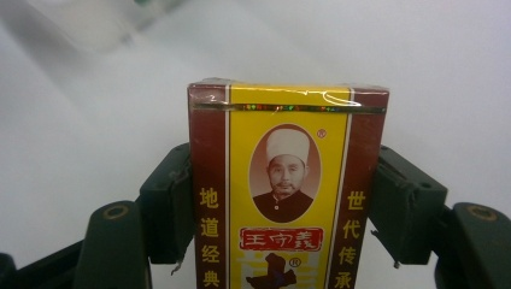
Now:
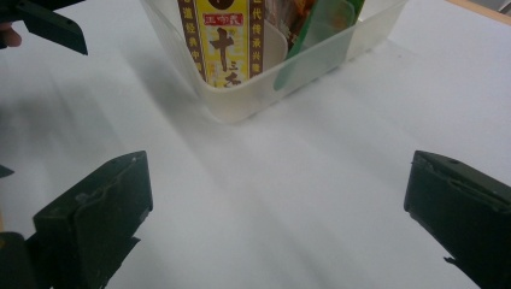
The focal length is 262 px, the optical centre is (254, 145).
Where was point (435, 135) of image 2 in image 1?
[323, 42]
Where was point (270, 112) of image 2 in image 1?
[146, 32]
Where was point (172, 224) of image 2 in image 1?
[39, 168]
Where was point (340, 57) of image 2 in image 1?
out of view
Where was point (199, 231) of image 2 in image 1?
[68, 172]
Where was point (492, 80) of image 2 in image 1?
out of view
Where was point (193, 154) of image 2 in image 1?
[58, 90]
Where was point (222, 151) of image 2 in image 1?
[91, 83]
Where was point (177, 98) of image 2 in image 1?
[35, 24]
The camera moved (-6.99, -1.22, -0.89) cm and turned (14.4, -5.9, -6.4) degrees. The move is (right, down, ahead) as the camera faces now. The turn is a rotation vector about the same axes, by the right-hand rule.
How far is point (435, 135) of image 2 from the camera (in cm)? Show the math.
Same point in image 1: (323, 42)
Lens distortion: small
Without the rotation = (323, 42) rotated by (-14.4, 5.9, 6.4) degrees = (355, 120)
Disparity in x = 355 - 435 = -80 px
Pixels from centre = 355 - 254 = 101 px
Depth = (focal length * move right - pixels from centre * move ahead) / disparity = (262 * (-6.99) - 101 * (-0.89)) / (-80) = (-1831.38 - (-89.89)) / (-80) = -1741.49 / (-80) = 21.8 cm
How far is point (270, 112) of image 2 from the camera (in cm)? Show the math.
Same point in image 1: (146, 32)
Lens distortion: small
Without the rotation = (146, 32) rotated by (-14.4, 5.9, 6.4) degrees = (191, 98)
Disparity in x = 191 - 270 = -79 px
Pixels from centre = 191 - 254 = -63 px
Depth = (focal length * move right - pixels from centre * move ahead) / disparity = (262 * (-6.99) - (-63) * (-0.89)) / (-79) = (-1831.38 - 56.07) / (-79) = -1887.45 / (-79) = 23.9 cm
